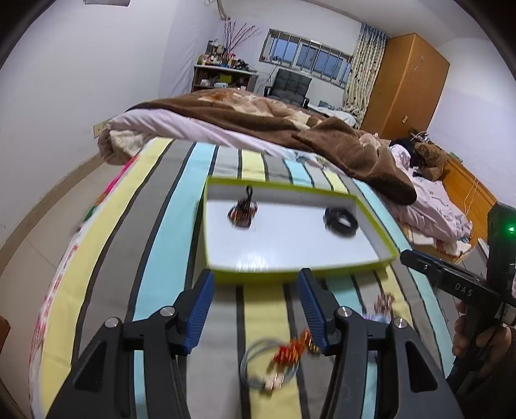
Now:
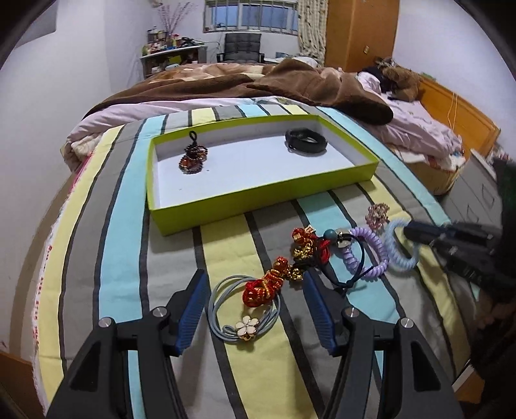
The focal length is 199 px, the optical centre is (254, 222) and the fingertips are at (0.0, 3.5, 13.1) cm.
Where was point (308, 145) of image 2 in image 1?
[343, 227]
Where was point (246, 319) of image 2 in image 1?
[271, 376]
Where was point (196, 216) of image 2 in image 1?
[242, 278]
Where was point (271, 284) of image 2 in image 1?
[294, 348]
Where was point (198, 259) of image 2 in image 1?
[239, 317]
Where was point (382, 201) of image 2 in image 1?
[390, 291]
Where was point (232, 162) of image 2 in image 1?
[276, 228]
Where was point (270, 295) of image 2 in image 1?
[292, 358]
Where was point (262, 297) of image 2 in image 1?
[286, 358]
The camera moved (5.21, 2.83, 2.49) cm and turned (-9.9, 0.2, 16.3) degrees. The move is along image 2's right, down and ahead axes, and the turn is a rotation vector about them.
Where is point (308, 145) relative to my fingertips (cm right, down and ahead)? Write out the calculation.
Match in image 1: (343, 227)
Lens distortion: too large to triangulate
Estimated depth ≈ 25.9 cm
Right of the camera ≈ 7.5 cm
Down from the camera ≈ -10.9 cm
Offset = (right, down, depth) − fingertips = (7.5, -10.9, 25.9) − (0.0, 3.5, 13.1) = (7.5, -14.4, 12.8) cm
Would the fingertips close on that exact spot? no
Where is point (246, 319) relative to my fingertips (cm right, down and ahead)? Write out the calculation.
Match in image 1: (271, 376)
Lens distortion: too large to triangulate
Estimated depth ≈ 12.2 cm
Right of the camera ≈ -0.5 cm
Down from the camera ≈ 6.5 cm
Offset = (right, down, depth) − fingertips = (-0.5, 6.5, 12.2) − (0.0, 3.5, 13.1) = (-0.5, 3.0, -0.9) cm
Would the fingertips close on that exact spot? no
